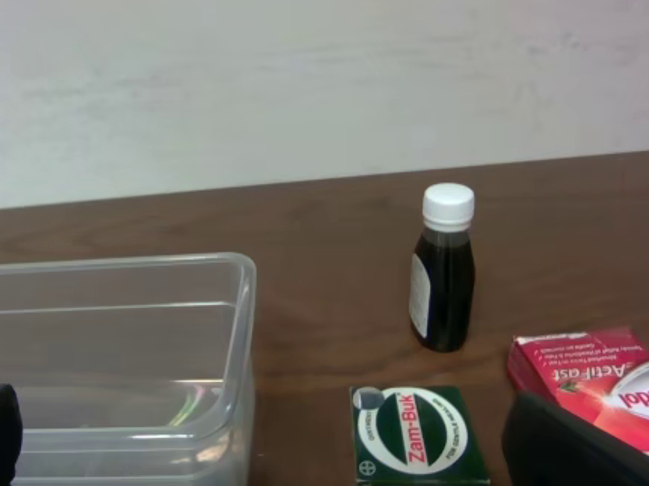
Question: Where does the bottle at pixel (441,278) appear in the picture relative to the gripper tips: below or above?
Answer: In the picture, the bottle at pixel (441,278) is above the gripper tips.

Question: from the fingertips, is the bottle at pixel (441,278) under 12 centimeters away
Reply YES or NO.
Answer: NO

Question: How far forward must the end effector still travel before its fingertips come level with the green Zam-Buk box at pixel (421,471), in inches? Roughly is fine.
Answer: Around 4 inches forward.

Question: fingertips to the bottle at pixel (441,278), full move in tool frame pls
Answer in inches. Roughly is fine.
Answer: In the tool frame, the offset from the fingertips to the bottle at pixel (441,278) is 4 inches right, 3 inches down and 8 inches forward.

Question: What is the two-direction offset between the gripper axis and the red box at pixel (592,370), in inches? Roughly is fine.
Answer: The alignment correction needed for the red box at pixel (592,370) in the tool frame is 7 inches right and 4 inches down.

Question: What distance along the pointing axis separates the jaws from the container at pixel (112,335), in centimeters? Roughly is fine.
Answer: Something like 21 centimeters.

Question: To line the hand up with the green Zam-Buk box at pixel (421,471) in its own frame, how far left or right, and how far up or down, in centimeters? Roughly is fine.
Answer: It's 8 centimeters right and 13 centimeters down in the gripper's frame.

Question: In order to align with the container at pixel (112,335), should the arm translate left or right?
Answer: Hmm, left.

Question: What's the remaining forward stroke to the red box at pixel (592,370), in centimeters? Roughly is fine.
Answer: Looks like 14 centimeters.

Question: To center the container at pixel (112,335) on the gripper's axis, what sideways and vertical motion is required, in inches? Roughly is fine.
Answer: To center the container at pixel (112,335) on the tool axis, the gripper moves 4 inches left and 5 inches down.

